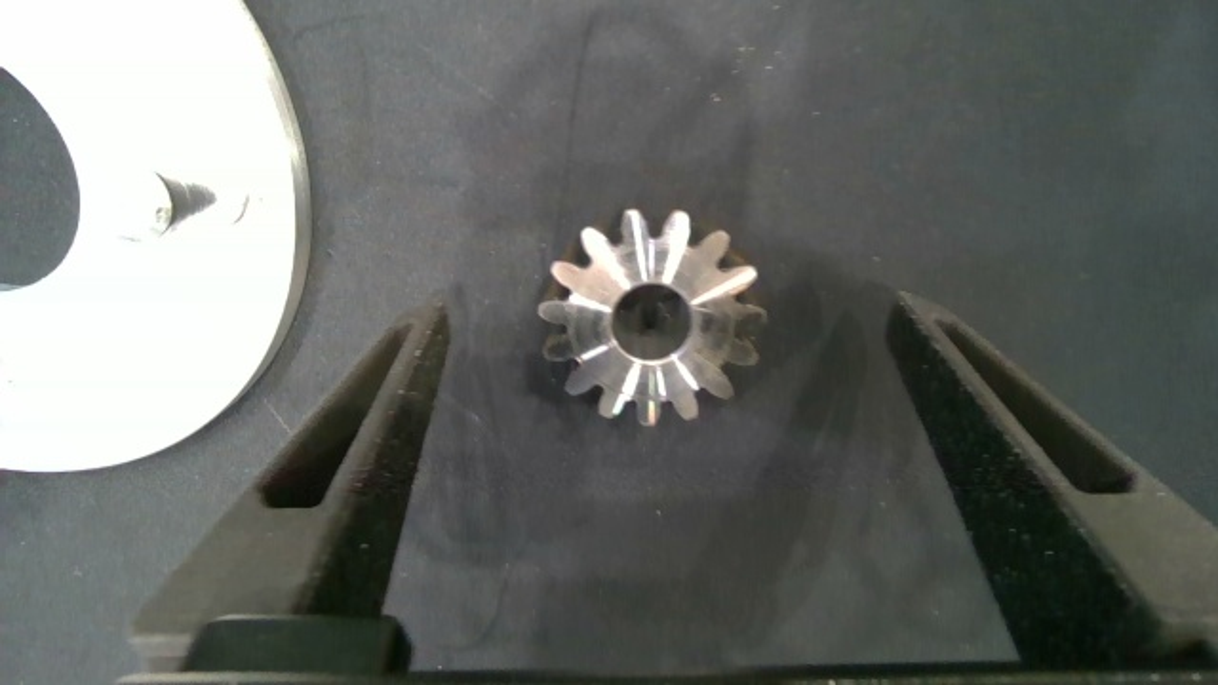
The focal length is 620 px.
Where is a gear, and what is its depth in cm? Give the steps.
Pixel: (653, 314)
Edge pixels: (635, 399), (670, 216)
Apparent span = √((670 - 635)² + (399 - 216)²) = 186 px
Physical span ≈ 3.6 cm
Depth = focal length × physical span / apparent span = 620 × 3.6 / 186 = 12.0 cm
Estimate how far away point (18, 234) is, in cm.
13.5
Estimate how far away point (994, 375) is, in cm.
10.0
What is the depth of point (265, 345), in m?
0.14
